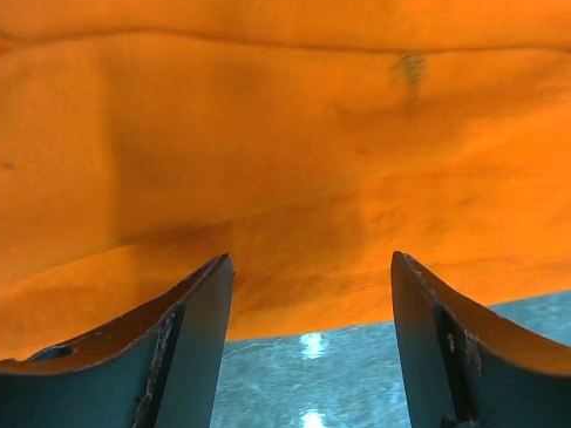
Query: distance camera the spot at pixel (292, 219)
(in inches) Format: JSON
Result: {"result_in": 6}
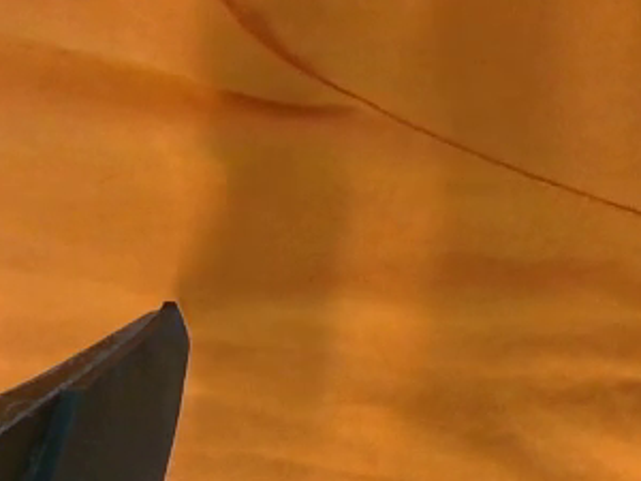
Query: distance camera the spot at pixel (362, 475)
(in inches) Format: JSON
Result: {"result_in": 7}
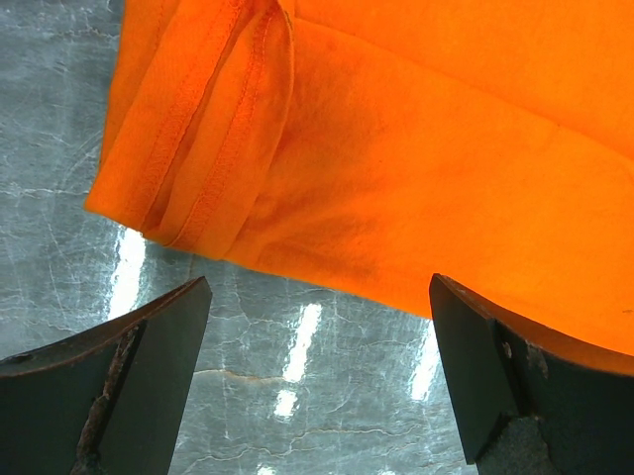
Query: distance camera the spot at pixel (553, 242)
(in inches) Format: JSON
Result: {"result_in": 8}
